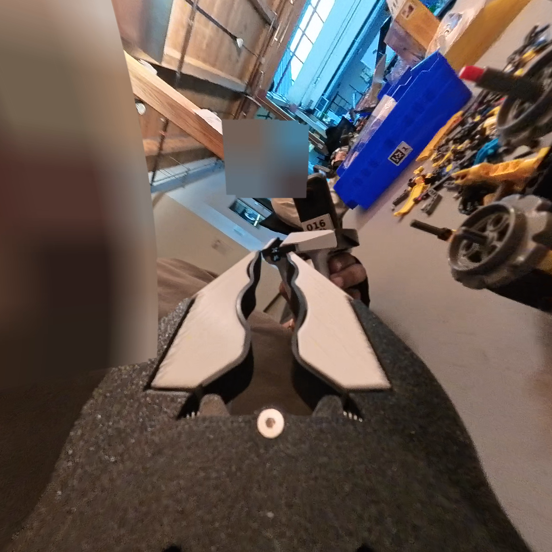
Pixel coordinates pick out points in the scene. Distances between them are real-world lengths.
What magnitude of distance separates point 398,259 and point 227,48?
5.690m

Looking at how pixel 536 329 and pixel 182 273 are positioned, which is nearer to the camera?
pixel 536 329

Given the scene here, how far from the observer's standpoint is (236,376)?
69 mm

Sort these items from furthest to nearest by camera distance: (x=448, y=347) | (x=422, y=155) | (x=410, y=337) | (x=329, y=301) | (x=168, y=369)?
(x=422, y=155) > (x=410, y=337) > (x=448, y=347) > (x=329, y=301) > (x=168, y=369)

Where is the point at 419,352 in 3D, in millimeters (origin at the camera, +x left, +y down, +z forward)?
(-125, 67, 202)

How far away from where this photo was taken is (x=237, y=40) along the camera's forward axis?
4.148 metres

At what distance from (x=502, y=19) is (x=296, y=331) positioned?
2.806 feet

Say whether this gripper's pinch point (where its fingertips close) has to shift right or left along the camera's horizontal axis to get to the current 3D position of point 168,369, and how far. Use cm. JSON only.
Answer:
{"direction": "left", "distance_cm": 3.1}

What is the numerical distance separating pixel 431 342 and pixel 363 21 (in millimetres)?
7362

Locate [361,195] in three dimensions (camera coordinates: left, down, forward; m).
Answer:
(-0.205, -0.194, 0.555)

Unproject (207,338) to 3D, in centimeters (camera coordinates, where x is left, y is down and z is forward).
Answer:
(2.3, 2.1, 7.7)

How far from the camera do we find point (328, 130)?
3.092 m

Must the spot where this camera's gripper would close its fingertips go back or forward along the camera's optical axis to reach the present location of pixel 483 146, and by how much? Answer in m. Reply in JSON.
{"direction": "forward", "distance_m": 0.143}

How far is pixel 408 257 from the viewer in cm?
30.1

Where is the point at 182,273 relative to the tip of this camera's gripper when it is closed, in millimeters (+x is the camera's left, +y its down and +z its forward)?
(132, 11, 177)

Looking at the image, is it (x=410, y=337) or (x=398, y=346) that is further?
(x=410, y=337)

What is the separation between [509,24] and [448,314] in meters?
0.681

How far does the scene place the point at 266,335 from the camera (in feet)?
0.899

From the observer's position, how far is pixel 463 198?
199mm

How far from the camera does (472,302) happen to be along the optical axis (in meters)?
0.187

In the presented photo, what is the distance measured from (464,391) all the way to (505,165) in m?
0.146

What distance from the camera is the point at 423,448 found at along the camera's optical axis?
51 millimetres

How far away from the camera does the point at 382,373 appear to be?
2.64 inches

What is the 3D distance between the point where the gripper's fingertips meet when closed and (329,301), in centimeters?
6.7

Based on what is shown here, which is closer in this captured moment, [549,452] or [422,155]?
[549,452]

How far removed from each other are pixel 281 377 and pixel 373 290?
181 mm

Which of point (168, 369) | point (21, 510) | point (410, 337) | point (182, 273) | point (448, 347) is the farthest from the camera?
point (182, 273)
